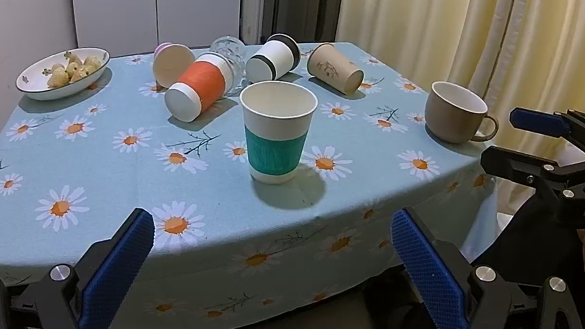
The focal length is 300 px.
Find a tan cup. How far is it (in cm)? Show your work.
Pixel: (334, 74)
Opposite edges: (311, 52), (360, 85)
Apparent span = sqrt((360 - 311)^2 + (85 - 52)^2) = 59 px
True span: about 10.4 cm
Distance = focal length * true span / apparent span = 300 * 10.4 / 59 = 52.9 cm
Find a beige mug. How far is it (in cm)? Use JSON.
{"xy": [456, 111], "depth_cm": 36.6}
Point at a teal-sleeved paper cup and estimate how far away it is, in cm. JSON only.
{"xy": [278, 132], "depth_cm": 26.7}
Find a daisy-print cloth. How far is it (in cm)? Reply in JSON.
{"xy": [80, 154], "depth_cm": 31.8}
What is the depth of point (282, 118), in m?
0.26
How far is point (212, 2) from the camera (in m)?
1.61
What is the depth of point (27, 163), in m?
0.29
